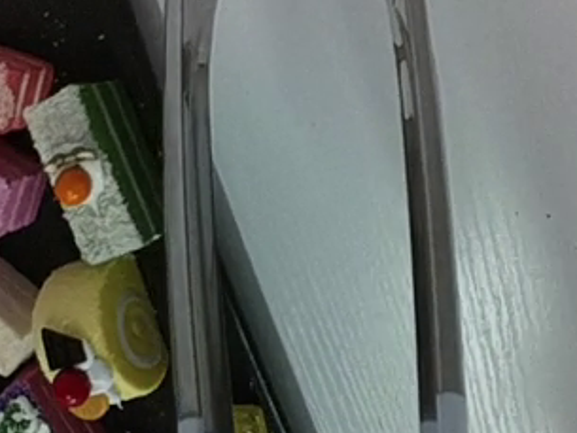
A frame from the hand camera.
So how far away from us is the surface at (135, 297) in this picture? No need to be exact. Say it as you would aloud. -> twenty-six centimetres
So how far away from us is the surface at (383, 31) in this picture? No need to be exact. Say it as you would aloud. -> twenty-three centimetres
So how far away from us is the surface at (358, 420) in this picture? No need to be exact. Say it as you would aloud. -> twenty-seven centimetres
So how far away from us is the surface at (95, 48) in this picture? No need to be exact. Say it as you would aloud. -> twenty-five centimetres
So how far away from us is the surface at (277, 216) in this picture? No need to be exact. Say it as you would aloud. -> twenty-five centimetres
So how far away from us is the surface at (235, 273) in this picture? No need to be exact. Say it as you would aloud. -> twenty-six centimetres
